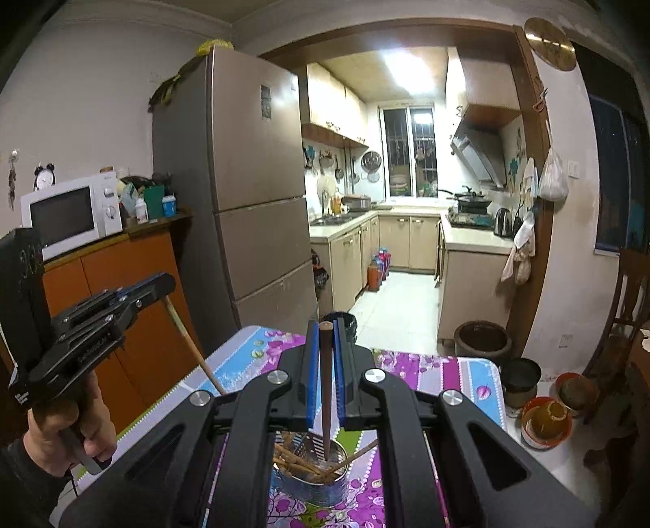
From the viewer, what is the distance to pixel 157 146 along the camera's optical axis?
965 millimetres

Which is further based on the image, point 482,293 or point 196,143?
point 482,293

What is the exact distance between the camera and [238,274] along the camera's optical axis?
3.037ft

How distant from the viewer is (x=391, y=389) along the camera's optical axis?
71 millimetres

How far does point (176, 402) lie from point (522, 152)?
2045 millimetres

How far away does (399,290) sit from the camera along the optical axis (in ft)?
8.830

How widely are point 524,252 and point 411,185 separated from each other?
245.9cm

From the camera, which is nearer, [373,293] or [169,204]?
[169,204]

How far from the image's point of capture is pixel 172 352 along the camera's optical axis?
0.899m

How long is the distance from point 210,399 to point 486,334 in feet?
5.635

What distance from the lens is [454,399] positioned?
0.063 metres

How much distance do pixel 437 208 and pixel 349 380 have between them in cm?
322.8

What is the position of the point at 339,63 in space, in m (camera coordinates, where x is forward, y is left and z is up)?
(1.716, -0.124, 1.879)

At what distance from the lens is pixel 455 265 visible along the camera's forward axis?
141.0cm

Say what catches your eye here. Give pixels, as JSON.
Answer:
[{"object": "steel holder", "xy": [313, 488]}, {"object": "dark chopstick", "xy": [325, 389]}]

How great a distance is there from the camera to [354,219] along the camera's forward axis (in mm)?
2429

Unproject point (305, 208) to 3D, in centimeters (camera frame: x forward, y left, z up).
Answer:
(127.2, 10.9, 31.3)

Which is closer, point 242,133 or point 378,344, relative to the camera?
point 242,133
